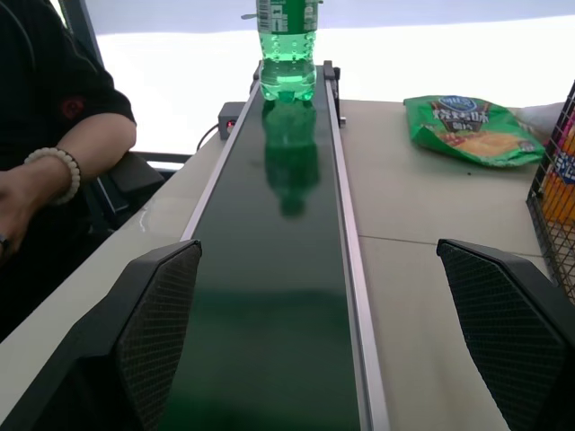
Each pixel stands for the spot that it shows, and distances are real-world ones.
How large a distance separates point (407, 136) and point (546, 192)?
178 millimetres

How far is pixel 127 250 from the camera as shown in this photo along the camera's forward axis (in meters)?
0.285

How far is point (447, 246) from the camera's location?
0.327 feet

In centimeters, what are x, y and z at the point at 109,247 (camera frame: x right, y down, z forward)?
(-14.6, 2.5, 28.9)

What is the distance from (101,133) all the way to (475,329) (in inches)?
22.88

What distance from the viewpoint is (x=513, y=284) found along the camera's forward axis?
0.232ft

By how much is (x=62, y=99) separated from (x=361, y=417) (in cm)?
59.8

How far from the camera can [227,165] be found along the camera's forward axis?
0.270 m

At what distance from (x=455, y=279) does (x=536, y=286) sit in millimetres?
27

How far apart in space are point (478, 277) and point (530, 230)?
267mm

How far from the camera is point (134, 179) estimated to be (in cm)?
53.8

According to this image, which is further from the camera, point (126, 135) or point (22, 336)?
point (126, 135)

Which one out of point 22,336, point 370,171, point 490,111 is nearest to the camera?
point 22,336

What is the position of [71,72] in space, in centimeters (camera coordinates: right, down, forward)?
(-32.4, -21.8, 52.8)

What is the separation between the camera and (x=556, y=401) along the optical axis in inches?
2.39

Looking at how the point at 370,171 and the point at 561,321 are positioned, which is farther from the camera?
the point at 370,171

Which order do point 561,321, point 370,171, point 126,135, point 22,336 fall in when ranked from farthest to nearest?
1. point 126,135
2. point 370,171
3. point 22,336
4. point 561,321

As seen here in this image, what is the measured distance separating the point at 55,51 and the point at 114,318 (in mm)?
598

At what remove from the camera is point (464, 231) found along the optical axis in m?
0.298

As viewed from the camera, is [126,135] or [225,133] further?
[126,135]

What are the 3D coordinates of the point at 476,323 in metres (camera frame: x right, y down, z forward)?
(0.045, 0.025, 0.084)

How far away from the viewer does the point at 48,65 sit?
0.506 meters

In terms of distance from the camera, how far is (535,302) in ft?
0.212
